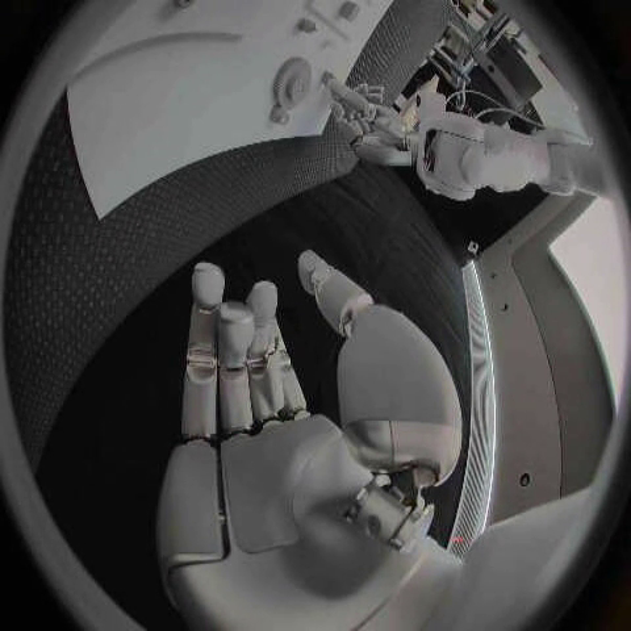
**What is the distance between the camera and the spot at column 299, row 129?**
9.5 inches, roughly.

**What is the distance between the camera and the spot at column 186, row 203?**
6.9 inches, roughly.

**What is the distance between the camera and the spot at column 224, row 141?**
6.2 inches, roughly.

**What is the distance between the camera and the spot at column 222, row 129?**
5.6 inches, roughly.

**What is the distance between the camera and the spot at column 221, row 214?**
9.9 inches, roughly.

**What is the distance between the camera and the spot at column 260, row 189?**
11.6 inches, roughly.

